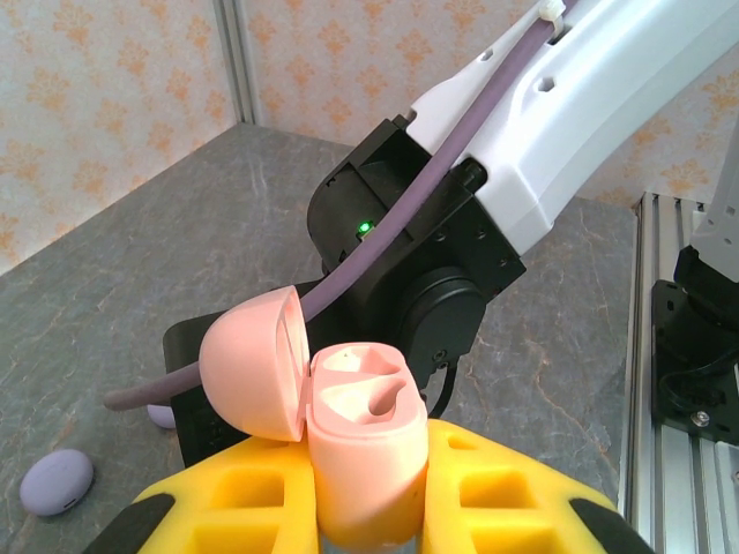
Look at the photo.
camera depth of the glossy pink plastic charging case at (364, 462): 0.066 m
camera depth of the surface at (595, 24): 0.148 m
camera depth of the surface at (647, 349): 0.468 m
